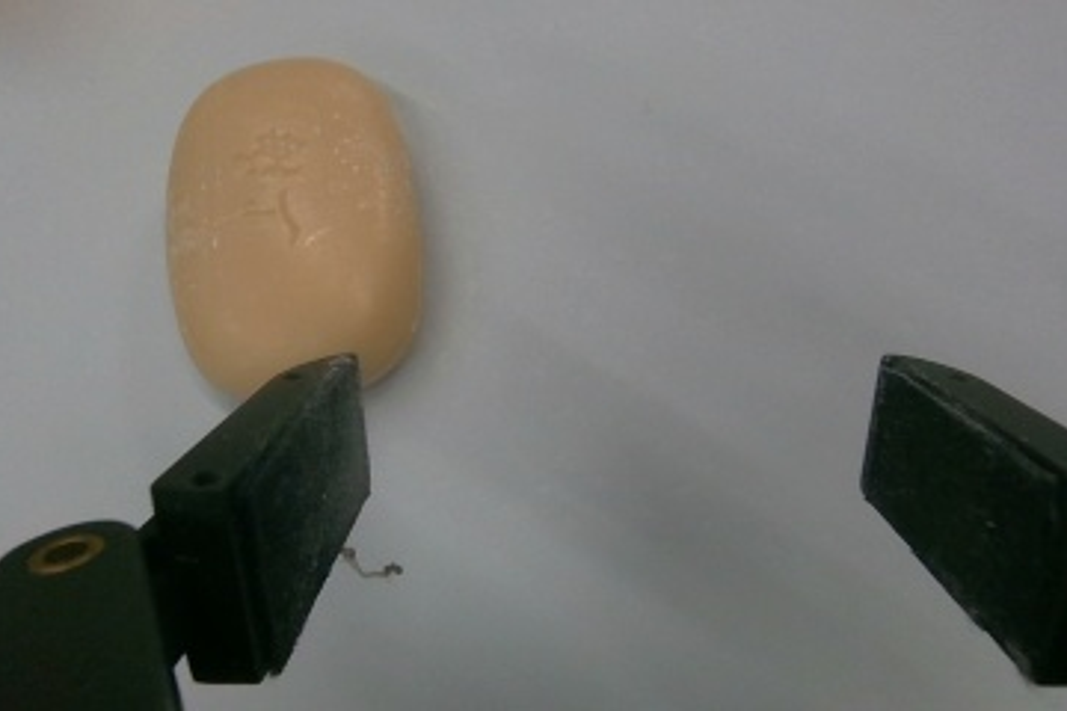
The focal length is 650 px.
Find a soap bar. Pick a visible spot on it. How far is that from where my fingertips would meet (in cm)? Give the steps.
Where the fingertips would meet: pixel (615, 404), depth ~ 11.2 cm
Soap bar: pixel (291, 241), depth ~ 13.7 cm
Ahead = object depth - fingertip depth = 13.7 - 11.2 = 2.5 cm
Right of the fingertips ~ -6.7 cm
Down from the fingertips ~ -3.3 cm
Total distance = sqrt(ahead**2 + right**2 + down**2) = sqrt(2.5**2 + (-6.7)**2 + (-3.3)**2) = 7.9 cm
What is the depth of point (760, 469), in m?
0.146
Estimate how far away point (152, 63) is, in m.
0.187
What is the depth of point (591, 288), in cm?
16.1
